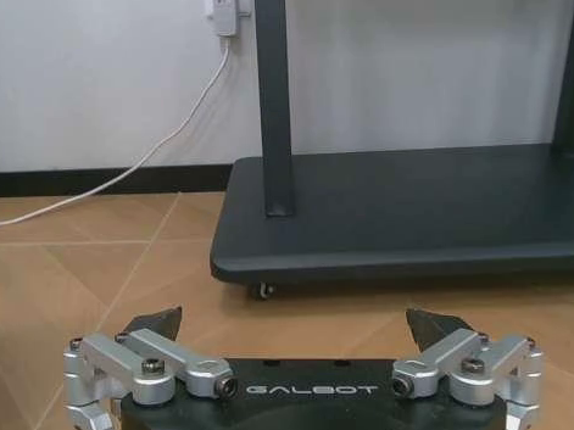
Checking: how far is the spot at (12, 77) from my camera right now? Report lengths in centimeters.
93.9
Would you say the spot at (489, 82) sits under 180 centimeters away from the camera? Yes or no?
yes
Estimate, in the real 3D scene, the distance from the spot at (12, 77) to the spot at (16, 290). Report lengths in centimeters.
49.5
